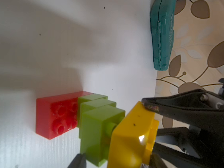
[request] In the end effector's frame, what is the left/right and up/down move toward the green brick at <95, 127>?
[reply] Shift 16 millimetres left and 22 millimetres up.
[request] How far does the hand need to go straight ahead to be even with the green brick at <95, 127>?
[reply] It's 8 millimetres.
